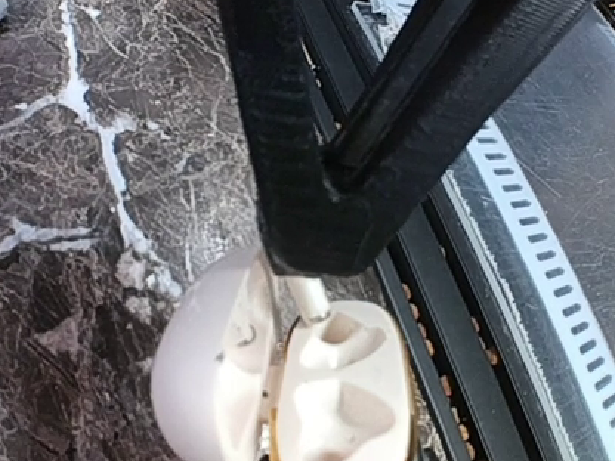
The spot at (x=420, y=115) has a depth from the camera of 7 cm.
The depth of the spot at (x=612, y=192) exceeds that of the spot at (x=389, y=238) by 24 cm.
From the viewpoint of this photo, the spot at (x=56, y=421) is 14 cm away.
Depth-wise, of the spot at (x=139, y=352) and the spot at (x=176, y=392), the nearer is the spot at (x=176, y=392).
